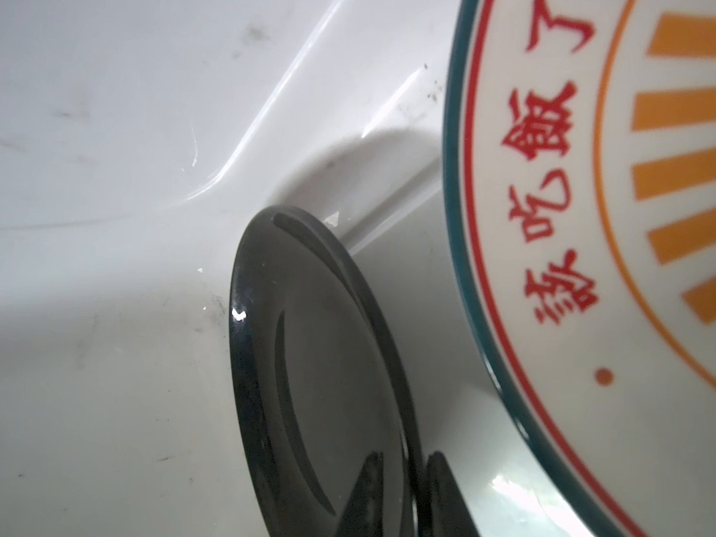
Which way, and how far, should the hand shift sideways to be centered on the plate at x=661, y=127? Right 4.9 centimeters.
wrist view, how much up or down to line the jaws with the plate? Up 8.4 centimeters.
